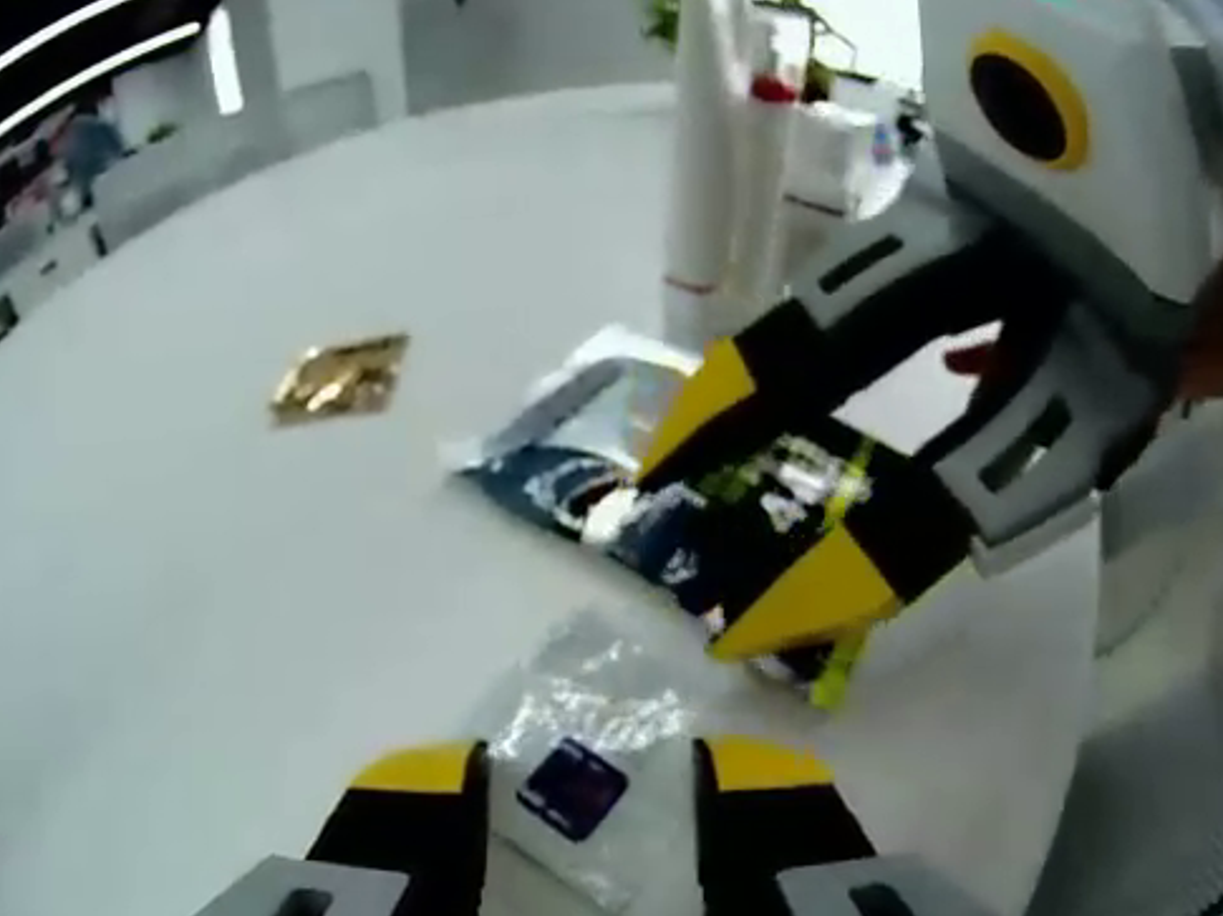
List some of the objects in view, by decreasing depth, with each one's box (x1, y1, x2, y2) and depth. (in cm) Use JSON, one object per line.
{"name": "gold foil packet", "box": [270, 333, 409, 426], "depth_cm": 23.9}
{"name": "clear plastic bag", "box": [477, 611, 698, 916], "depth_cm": 13.6}

